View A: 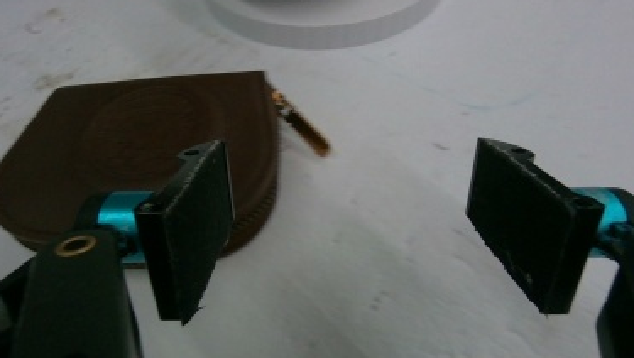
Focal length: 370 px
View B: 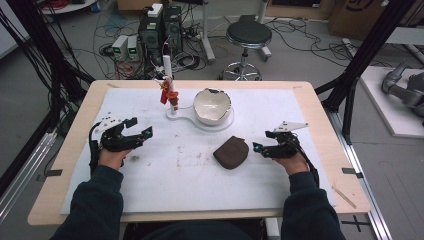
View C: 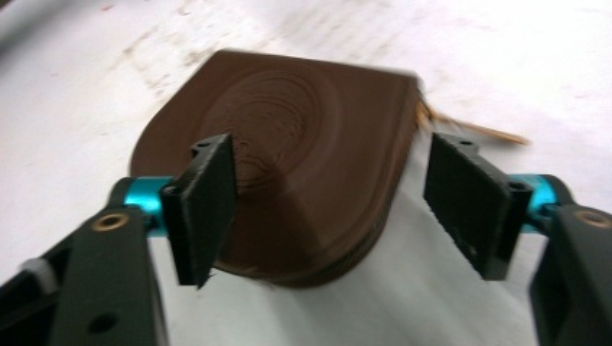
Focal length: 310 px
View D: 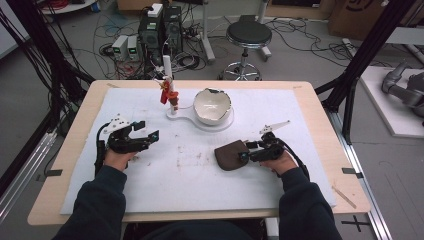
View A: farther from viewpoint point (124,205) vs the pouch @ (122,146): The pouch @ (122,146)
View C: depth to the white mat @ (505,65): 12.2 cm
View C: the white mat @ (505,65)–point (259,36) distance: 13.0 cm
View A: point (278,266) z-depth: 14.1 cm
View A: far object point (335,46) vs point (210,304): Point (335,46)
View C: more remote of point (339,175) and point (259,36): Point (259,36)
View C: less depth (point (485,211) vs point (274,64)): Point (485,211)
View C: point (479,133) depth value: 11.3 cm
